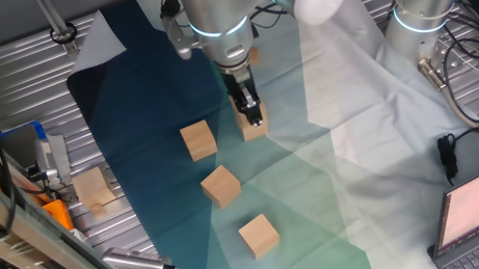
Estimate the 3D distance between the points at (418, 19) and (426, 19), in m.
0.018
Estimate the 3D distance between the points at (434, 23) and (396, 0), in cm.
9.9
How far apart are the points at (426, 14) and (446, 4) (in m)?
0.044
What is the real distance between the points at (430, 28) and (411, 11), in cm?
6.7
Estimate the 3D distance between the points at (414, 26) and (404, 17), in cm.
3.0
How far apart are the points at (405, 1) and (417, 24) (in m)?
0.060
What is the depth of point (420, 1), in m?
1.008
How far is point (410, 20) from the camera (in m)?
1.061
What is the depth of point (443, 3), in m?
1.012
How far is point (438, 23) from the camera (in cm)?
107.4
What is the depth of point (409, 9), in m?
1.040
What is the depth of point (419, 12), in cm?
103.4
